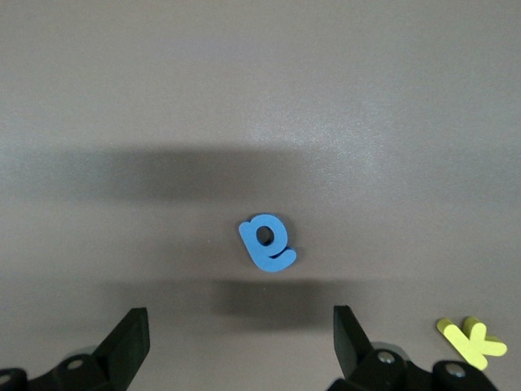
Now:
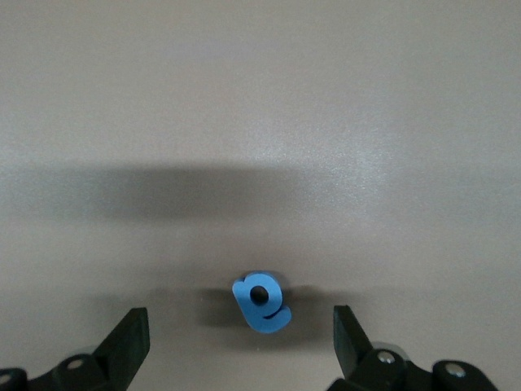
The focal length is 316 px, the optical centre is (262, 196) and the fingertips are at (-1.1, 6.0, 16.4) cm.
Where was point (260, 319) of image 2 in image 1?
[266, 259]
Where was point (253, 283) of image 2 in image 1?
[259, 224]
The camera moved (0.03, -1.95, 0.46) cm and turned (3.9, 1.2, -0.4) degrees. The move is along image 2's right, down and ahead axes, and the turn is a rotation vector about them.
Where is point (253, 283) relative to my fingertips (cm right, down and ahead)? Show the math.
Same point in image 1: (259, 224)
Lens distortion: small
Without the rotation = (259, 224) rotated by (-3.9, -1.2, 0.4) degrees = (252, 246)
Shift in y = 246 − 283 = -37 px
Pixels from centre = 246 − 196 = 50 px
Depth = (focal length × move down − pixels from centre × move ahead) ÷ shift = (316 × (-1.95) − 50 × 0.46) ÷ (-37) = (-616.2 − 23) ÷ (-37) = -639.2 ÷ (-37) = 17.3 cm
Right of the camera = (x − centre x) × depth ÷ focal length = (253 − 262) × 17.3 ÷ 316 = -0.5 cm
Down from the camera = (y − centre y) × depth ÷ focal length = (283 − 196) × 17.3 ÷ 316 = 4.8 cm
Offset = (right, down, depth) − fingertips = (-0.5, 4.8, 17.3) − (-1.1, 6.0, 16.4) = (0.6, -1.2, 0.9) cm
Between the fingers? maybe
